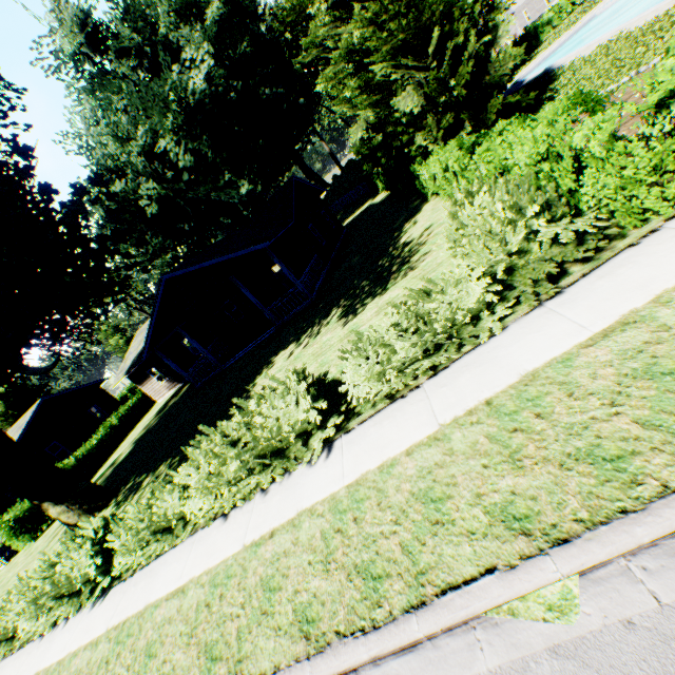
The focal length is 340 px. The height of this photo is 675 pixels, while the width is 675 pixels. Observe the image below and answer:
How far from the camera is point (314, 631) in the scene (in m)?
3.75

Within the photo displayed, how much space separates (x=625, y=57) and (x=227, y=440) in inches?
696

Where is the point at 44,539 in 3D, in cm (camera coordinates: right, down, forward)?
(-1652, 1140, 1905)

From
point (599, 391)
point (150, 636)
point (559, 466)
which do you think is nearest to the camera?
point (559, 466)

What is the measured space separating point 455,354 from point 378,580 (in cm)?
342

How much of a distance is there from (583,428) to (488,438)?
98cm

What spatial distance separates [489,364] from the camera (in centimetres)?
500

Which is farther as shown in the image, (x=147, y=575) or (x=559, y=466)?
(x=147, y=575)

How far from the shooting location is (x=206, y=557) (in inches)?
250

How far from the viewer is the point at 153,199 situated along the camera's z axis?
1128 inches

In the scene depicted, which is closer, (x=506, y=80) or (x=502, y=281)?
(x=502, y=281)

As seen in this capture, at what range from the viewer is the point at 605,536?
267 centimetres

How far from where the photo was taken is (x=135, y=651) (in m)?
5.68

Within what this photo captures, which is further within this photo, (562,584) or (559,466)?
(559,466)

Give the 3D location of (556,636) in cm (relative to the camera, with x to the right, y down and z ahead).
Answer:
(165, 225, 254)

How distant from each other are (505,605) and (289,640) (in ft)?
8.29

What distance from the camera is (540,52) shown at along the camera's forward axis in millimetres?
29656

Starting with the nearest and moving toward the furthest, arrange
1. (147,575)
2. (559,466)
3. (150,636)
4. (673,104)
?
(559,466)
(673,104)
(150,636)
(147,575)

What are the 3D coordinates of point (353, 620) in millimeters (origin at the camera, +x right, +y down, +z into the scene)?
(172, 2973, 3543)

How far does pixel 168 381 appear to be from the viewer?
93.2ft

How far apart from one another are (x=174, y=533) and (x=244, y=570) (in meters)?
3.25

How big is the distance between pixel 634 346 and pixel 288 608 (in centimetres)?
509

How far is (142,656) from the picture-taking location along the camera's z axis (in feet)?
17.9
